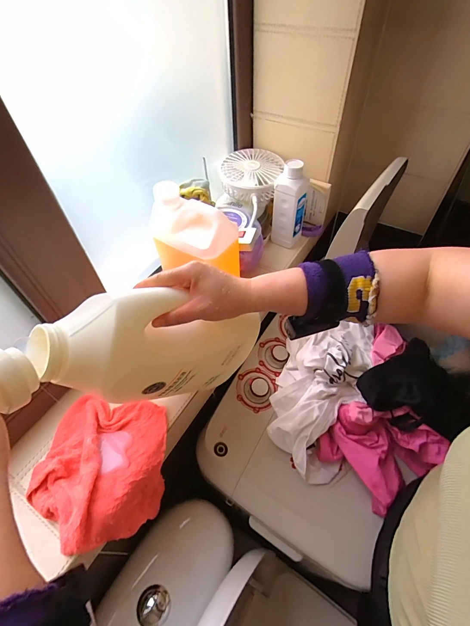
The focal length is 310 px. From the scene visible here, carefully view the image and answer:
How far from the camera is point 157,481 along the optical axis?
49.6 centimetres

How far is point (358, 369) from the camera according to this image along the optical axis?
609 mm

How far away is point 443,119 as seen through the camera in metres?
0.74

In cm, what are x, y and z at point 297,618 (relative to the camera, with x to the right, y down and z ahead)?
(15.3, 75.4, 76.2)

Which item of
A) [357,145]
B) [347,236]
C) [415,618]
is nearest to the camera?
[415,618]

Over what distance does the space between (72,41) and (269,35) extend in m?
0.72

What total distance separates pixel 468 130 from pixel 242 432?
914 mm

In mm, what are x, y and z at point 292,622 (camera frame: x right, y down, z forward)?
(142, 760, 758)

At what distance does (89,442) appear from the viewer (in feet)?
1.56

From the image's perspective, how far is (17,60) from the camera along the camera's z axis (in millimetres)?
1011

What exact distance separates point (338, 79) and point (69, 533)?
0.88 metres

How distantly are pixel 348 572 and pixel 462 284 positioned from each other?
48.7cm

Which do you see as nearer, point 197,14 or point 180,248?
point 180,248

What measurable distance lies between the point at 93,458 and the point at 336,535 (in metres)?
0.42

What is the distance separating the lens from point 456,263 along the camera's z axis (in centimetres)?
31.9

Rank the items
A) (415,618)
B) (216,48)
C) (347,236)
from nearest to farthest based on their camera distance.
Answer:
(415,618) → (347,236) → (216,48)

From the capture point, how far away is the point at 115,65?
0.94 m

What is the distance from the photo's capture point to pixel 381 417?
59.6 centimetres

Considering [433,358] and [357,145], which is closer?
[433,358]

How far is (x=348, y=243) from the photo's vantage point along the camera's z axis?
0.55m

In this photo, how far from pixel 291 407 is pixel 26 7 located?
1351mm

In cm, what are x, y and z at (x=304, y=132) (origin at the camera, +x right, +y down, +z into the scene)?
(16.0, -41.9, 71.6)

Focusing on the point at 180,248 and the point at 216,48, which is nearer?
the point at 180,248
